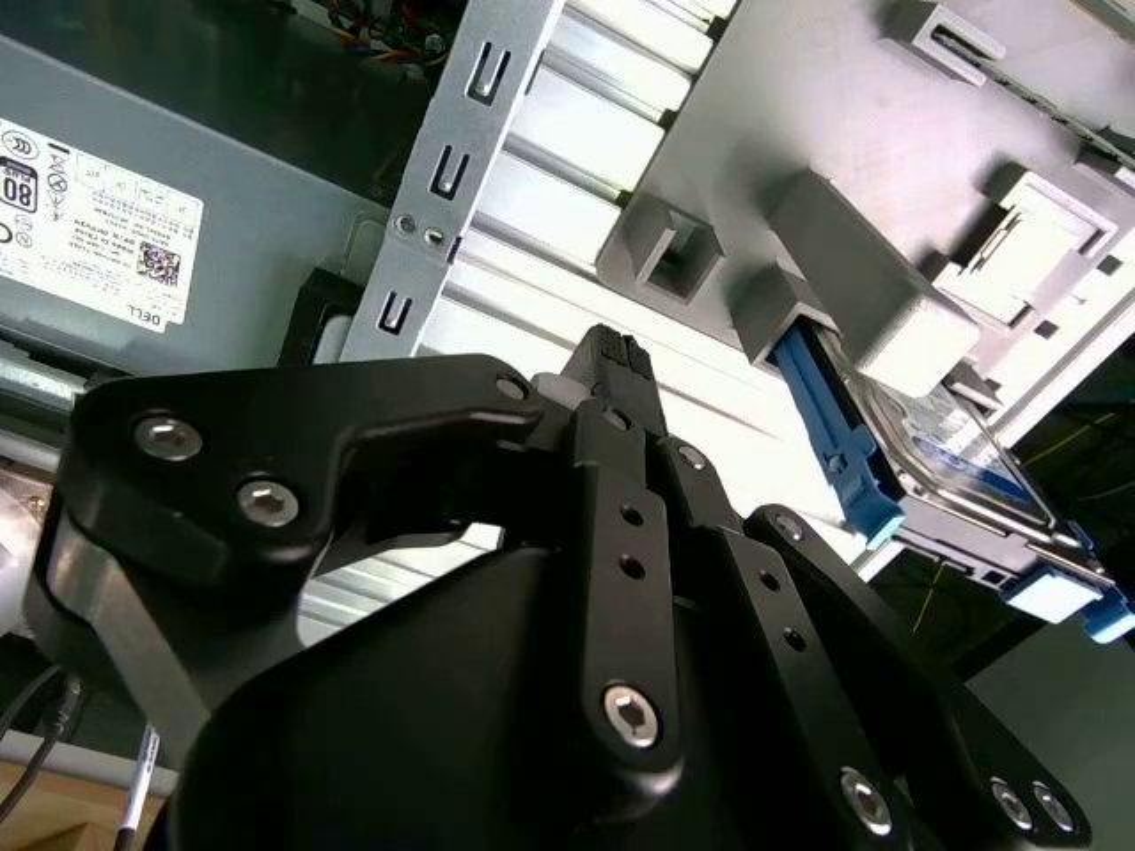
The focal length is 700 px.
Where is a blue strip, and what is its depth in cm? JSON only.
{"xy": [845, 447], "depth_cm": 25.4}
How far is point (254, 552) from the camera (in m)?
0.067
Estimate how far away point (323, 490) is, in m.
0.077
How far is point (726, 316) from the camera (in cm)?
35.9
